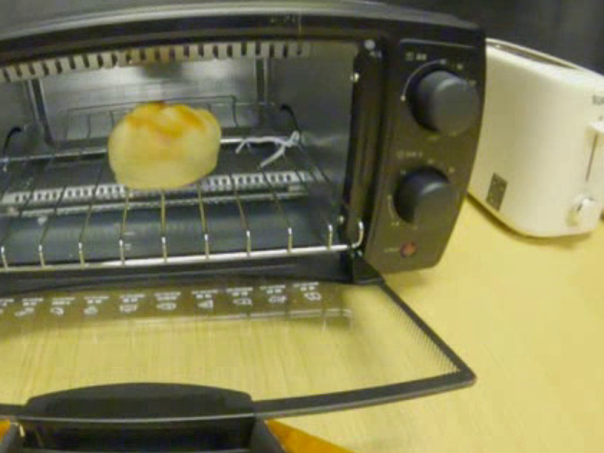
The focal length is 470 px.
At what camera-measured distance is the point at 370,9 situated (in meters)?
0.224

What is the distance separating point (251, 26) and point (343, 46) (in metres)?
0.046

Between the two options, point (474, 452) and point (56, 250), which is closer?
point (474, 452)

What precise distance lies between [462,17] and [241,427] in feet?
2.411

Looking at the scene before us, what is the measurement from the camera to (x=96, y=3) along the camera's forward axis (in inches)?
18.98

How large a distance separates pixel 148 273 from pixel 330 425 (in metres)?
0.147

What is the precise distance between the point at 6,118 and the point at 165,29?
0.679 feet

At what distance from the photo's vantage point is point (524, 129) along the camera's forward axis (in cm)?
34.9

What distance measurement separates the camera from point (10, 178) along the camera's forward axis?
12.08 inches

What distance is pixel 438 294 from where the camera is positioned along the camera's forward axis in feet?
1.059

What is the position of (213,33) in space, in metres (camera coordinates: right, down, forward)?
(-0.033, -0.099, 0.193)

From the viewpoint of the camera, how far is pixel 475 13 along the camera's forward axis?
0.650 meters

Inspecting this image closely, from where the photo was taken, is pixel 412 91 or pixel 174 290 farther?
pixel 174 290

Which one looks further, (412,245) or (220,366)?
(412,245)

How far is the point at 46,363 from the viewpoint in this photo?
0.748 feet

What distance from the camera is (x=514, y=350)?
10.84 inches

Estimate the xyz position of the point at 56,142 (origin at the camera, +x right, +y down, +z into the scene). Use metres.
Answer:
(-0.219, -0.094, 0.384)

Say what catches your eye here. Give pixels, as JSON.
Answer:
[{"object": "table", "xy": [570, 356]}, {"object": "toaster oven", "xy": [182, 141]}, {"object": "wire rack", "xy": [139, 220]}]
